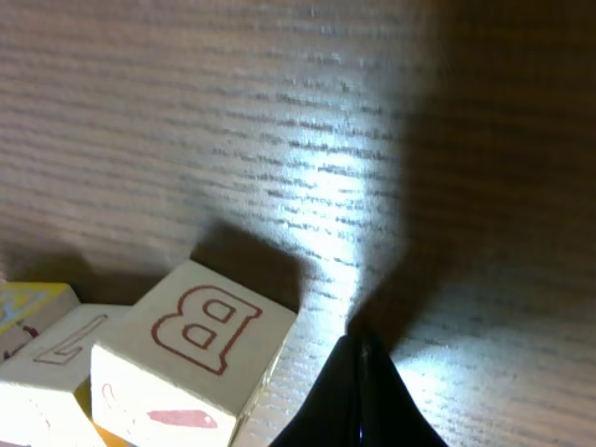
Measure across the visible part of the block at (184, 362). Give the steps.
Physical size ≈ 3.1 cm
Edges: (115, 328), (254, 398)
Apparent size = √((254 − 115)² + (398 − 328)²) = 156 px
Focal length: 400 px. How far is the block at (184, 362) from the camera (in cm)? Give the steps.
Distance from the camera = focal length × physical size ÷ apparent size = 400 × 3.1 ÷ 156 = 7.9 cm
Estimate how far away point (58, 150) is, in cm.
9.3
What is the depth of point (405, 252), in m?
0.080
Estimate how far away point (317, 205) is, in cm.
8.0
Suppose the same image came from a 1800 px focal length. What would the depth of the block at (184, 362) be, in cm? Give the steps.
Distance from the camera = focal length × physical size ÷ apparent size = 1800 × 3.1 ÷ 156 = 35.8 cm
